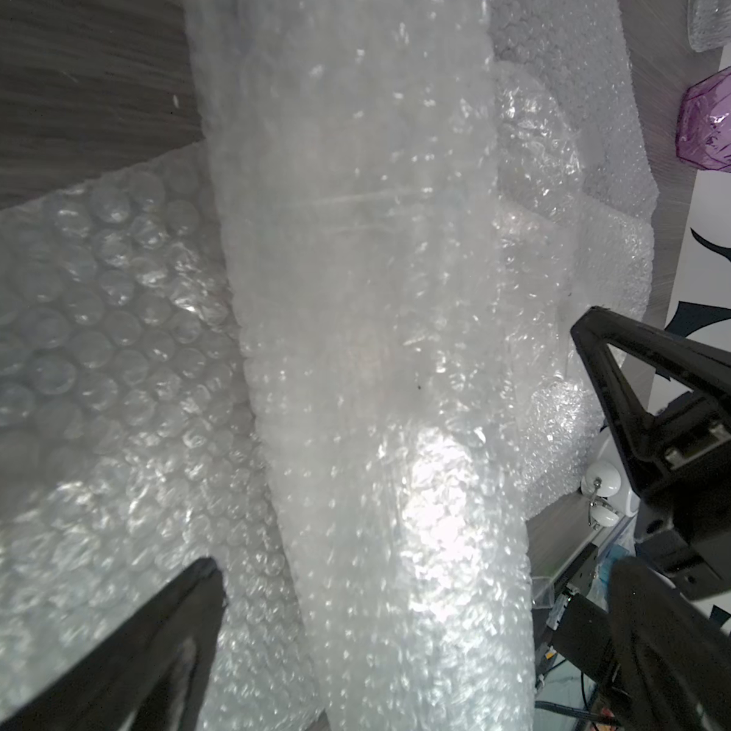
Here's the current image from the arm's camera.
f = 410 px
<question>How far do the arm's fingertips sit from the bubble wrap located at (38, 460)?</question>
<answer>104 mm</answer>
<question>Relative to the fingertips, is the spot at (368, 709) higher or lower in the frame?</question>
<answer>lower</answer>
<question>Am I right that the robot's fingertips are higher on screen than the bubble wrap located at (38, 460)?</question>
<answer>no</answer>
